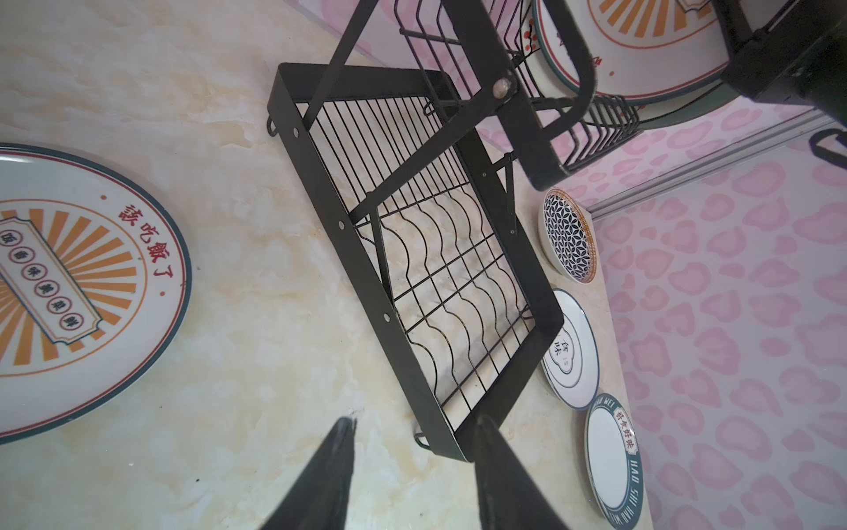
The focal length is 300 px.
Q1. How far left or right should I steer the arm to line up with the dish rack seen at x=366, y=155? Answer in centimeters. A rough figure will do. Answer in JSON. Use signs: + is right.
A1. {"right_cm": -6}

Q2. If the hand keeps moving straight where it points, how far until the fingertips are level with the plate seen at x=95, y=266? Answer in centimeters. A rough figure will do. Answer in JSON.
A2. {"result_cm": 13}

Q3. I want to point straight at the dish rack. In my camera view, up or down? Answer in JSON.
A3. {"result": "up"}

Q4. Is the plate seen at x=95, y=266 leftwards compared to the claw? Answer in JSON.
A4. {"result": true}

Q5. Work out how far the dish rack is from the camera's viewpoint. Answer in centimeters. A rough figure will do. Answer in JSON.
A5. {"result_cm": 40}

